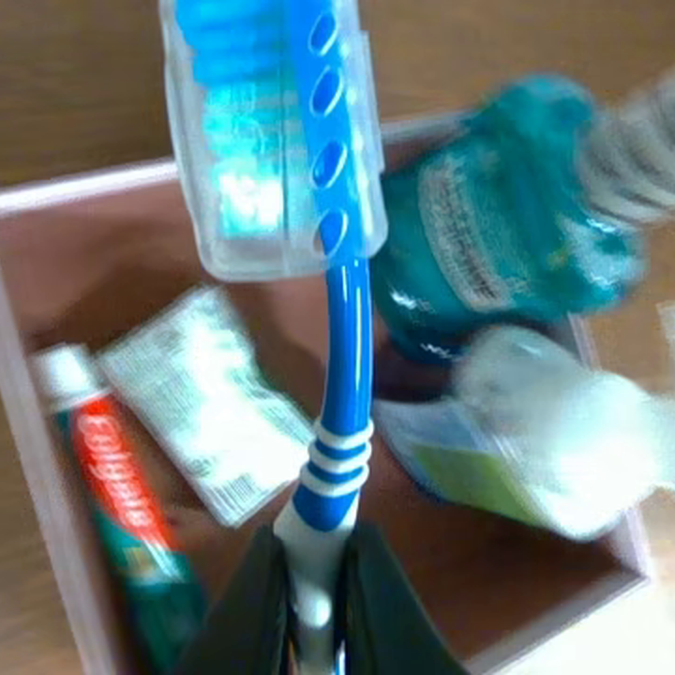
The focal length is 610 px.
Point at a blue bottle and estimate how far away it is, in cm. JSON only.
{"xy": [522, 205], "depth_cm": 18.9}
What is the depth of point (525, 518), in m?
0.223
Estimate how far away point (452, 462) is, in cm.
23.9
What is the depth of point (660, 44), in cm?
39.2
